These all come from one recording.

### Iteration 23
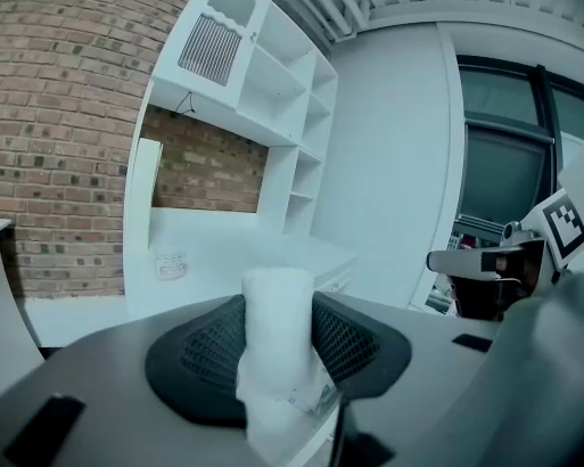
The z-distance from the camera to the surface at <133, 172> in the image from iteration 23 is 32 centimetres.

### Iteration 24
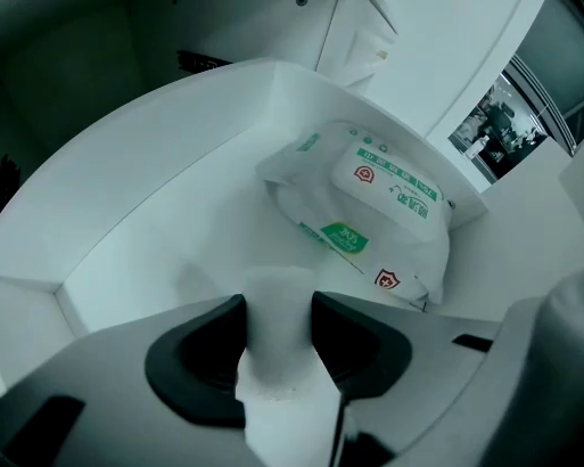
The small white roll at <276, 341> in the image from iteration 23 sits 9 centimetres from the camera.
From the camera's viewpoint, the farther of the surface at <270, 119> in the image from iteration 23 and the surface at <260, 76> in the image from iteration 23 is the surface at <270, 119> in the image from iteration 23.
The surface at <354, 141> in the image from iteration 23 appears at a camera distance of 114 centimetres.
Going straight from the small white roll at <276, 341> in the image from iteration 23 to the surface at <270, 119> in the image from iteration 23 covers 108 centimetres.
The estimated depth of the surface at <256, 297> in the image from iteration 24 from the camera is 9 centimetres.
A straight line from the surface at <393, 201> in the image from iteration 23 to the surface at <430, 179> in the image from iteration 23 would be 28 centimetres long.
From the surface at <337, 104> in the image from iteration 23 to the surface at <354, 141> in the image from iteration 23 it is 39 centimetres.
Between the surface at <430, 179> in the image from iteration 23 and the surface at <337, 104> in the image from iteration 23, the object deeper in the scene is the surface at <337, 104> in the image from iteration 23.
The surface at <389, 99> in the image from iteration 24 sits 69 centimetres from the camera.
